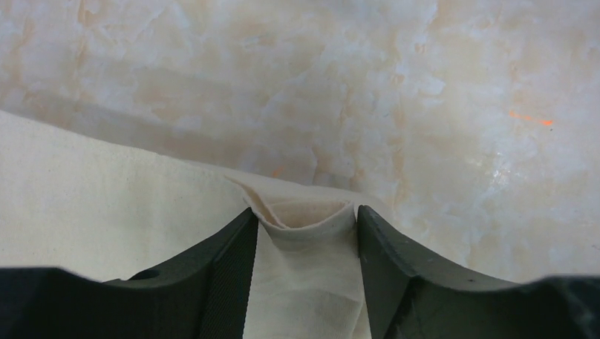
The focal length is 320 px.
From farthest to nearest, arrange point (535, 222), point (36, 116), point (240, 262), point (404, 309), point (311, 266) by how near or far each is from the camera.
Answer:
point (36, 116) > point (535, 222) > point (311, 266) > point (240, 262) > point (404, 309)

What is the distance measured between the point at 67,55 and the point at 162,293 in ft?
0.963

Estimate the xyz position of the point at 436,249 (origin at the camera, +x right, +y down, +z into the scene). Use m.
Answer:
(0.098, 0.058, 0.227)

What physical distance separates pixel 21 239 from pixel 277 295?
0.148 metres

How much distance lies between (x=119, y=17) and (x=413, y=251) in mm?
288

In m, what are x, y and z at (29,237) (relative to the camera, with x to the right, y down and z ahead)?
(-0.152, 0.039, 0.182)

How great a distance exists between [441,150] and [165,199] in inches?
7.39

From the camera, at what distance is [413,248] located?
0.302 ft

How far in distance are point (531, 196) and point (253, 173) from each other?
20.2 centimetres

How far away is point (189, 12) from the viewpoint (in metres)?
0.257

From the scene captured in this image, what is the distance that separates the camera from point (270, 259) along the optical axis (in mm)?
159

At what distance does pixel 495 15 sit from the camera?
234mm

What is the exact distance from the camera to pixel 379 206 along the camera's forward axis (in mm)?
233

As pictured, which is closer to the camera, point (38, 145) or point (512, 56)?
point (38, 145)

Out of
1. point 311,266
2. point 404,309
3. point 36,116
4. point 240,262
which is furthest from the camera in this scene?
point 36,116

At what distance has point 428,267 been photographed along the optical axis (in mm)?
76

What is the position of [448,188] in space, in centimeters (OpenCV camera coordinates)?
(10.7, 1.4, 22.9)

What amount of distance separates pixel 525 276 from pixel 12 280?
0.894ft

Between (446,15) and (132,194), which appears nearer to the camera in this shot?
(132,194)

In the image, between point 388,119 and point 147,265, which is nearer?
point 147,265

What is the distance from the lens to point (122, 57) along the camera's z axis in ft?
0.852

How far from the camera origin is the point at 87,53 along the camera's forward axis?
0.263 meters

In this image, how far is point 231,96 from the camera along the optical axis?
24.9 centimetres
